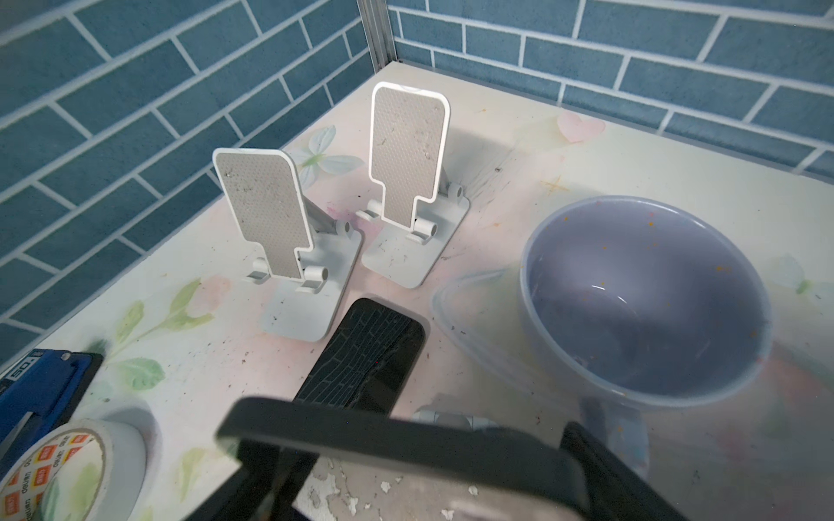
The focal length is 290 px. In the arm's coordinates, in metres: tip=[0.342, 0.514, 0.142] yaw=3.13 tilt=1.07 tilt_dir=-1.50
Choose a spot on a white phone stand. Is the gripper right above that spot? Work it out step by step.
White phone stand: at (409, 190)
Going straight down, the gripper lands at: (420, 439)
Offset right in the picture ≈ -0.016 m
Offset up in the picture ≈ 0.172 m
Picture right, in the arm's axes = (cos(yaw), sin(yaw)) = (cos(3.13), sin(3.13)) = (-1.000, 0.012)
Picture up, in the arm's axes = (-sin(yaw), cos(yaw)) = (-0.012, -1.000)
Move = offset right × picture right + offset up × picture up = -0.016 × (-1.000, 0.012) + 0.172 × (-0.012, -1.000) = (0.014, -0.172) m
Goal = tip + move = (0.342, 0.514) + (0.014, -0.172) = (0.356, 0.342) m
Distance to move = √(0.014² + (-0.172)²) = 0.173 m
Lined up (within 0.02 m)? 0.173 ≥ 0.02, so no
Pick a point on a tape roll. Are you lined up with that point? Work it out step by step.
Tape roll: at (79, 474)
Going straight down, the gripper lands at: (420, 439)
Offset right in the picture ≈ -0.280 m
Offset up in the picture ≈ -0.002 m
Picture right, in the arm's axes = (cos(yaw), sin(yaw)) = (cos(3.13), sin(3.13)) = (-1.000, 0.012)
Picture up, in the arm's axes = (-sin(yaw), cos(yaw)) = (-0.012, -1.000)
Move = offset right × picture right + offset up × picture up = -0.280 × (-1.000, 0.012) + (-0.002) × (-0.012, -1.000) = (0.280, -0.001) m
Goal = tip + move = (0.342, 0.514) + (0.280, -0.001) = (0.622, 0.513) m
Distance to move = √(0.280² + (-0.001)²) = 0.280 m
Lined up (within 0.02 m)? 0.280 ≥ 0.02, so no
